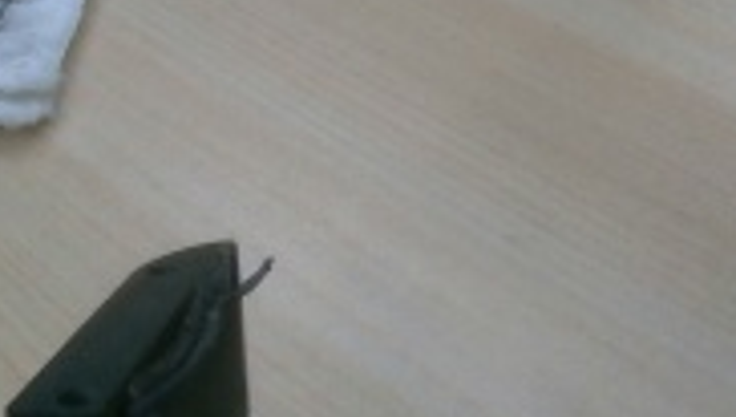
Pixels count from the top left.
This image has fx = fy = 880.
- farther one between point (572,410) and point (256,66): Point (256,66).
- range point (515,107) to point (252,273): 58 millimeters.
- distance from camera to point (155,317): 79 millimeters.
- point (515,107) depth from viewpoint: 167 millimeters.
- point (632,321) camera range: 139 millimeters.
- point (54,325) observed depth: 155 millimeters.
- point (252,273) depth: 155 millimeters.
- true distance point (54,325) to point (572,410): 88 millimeters.
